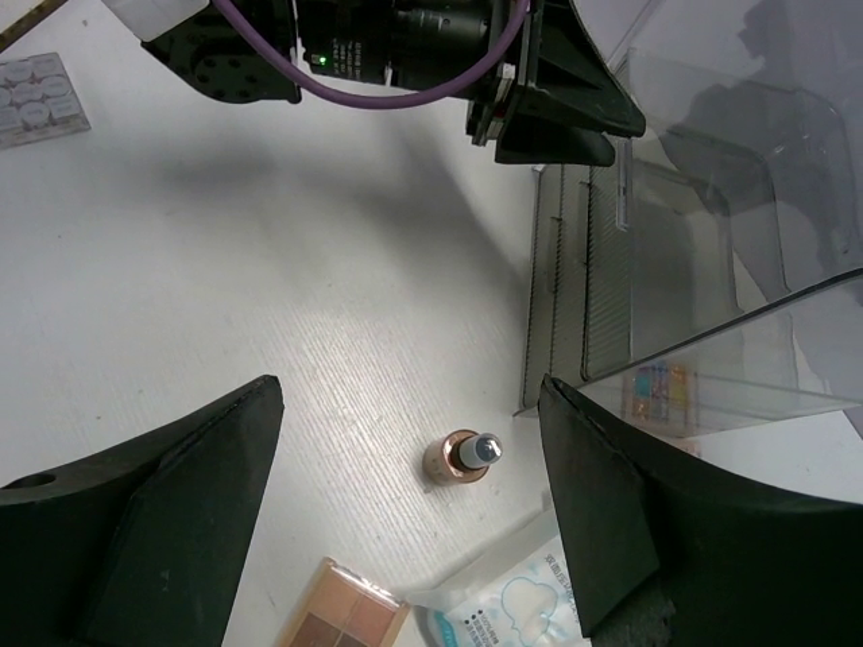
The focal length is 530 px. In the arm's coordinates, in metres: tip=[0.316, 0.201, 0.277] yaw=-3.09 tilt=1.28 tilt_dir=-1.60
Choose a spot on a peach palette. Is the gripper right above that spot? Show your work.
Peach palette: at (353, 616)
Going straight down, the gripper lands at: (329, 482)
Offset right in the image: about 0.023 m
Offset up in the image: about -0.088 m
Image right, in the arm's axes = (cos(yaw), sin(yaw)) = (cos(-3.09), sin(-3.09)) = (-0.999, -0.052)
Image up, in the arm's axes = (-sin(yaw), cos(yaw)) = (0.052, -0.999)
Move = offset right * image right + offset up * image up = 0.023 * (-0.999, -0.052) + (-0.088) * (0.052, -0.999) = (-0.028, 0.087) m
Goal = tip + move = (0.316, 0.201) + (-0.028, 0.087) = (0.288, 0.288) m
Length of the move = sqrt((-0.028)^2 + 0.087^2) = 0.091 m
Lined up (within 0.02 m)? 0.091 >= 0.02, so no
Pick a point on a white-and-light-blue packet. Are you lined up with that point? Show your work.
White-and-light-blue packet: at (519, 611)
Going straight down, the gripper lands at: (329, 482)
Offset right in the image: about 0.125 m
Offset up in the image: about -0.083 m
Image right, in the arm's axes = (cos(yaw), sin(yaw)) = (cos(-3.09), sin(-3.09)) = (-0.999, -0.052)
Image up, in the arm's axes = (-sin(yaw), cos(yaw)) = (0.052, -0.999)
Move = offset right * image right + offset up * image up = 0.125 * (-0.999, -0.052) + (-0.083) * (0.052, -0.999) = (-0.129, 0.076) m
Goal = tip + move = (0.316, 0.201) + (-0.129, 0.076) = (0.187, 0.277) m
Length of the move = sqrt((-0.129)^2 + 0.076^2) = 0.150 m
Lined up (within 0.02 m)? 0.150 >= 0.02, so no
